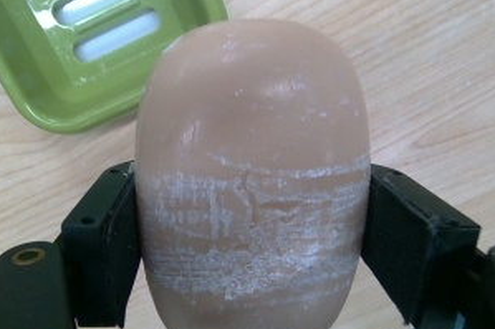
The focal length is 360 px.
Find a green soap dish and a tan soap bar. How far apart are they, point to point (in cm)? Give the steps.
Green soap dish: pixel (73, 38), depth ≈ 16.4 cm
Tan soap bar: pixel (254, 144), depth ≈ 6.4 cm
Offset in the image plane ≈ 9.3 cm
Depth offset = 16.4 - 6.4 = 10.0 cm
Distance = √(offset in the image plane² + depth offset²) = √(9.3² + 10.0²) = 13.7 cm
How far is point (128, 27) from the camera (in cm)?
16.4
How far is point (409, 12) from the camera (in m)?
0.169
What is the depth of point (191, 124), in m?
0.064
